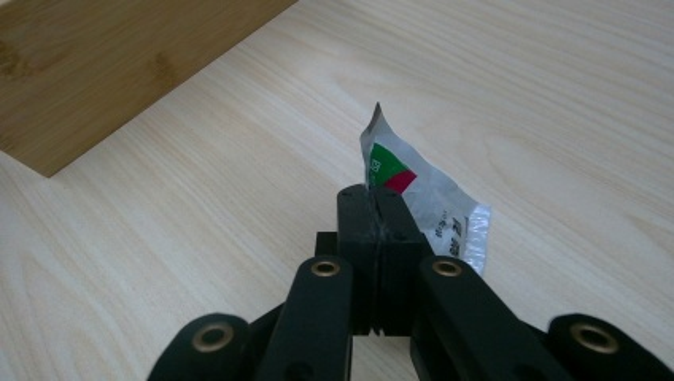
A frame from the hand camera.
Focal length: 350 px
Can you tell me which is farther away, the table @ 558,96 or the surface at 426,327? The table @ 558,96
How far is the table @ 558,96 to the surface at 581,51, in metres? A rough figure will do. 0.04 metres
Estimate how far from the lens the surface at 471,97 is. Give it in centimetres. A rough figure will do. 19 centimetres
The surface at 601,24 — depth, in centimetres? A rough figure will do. 21 centimetres
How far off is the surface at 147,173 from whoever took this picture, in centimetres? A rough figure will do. 18 centimetres
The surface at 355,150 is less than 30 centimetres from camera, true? Yes
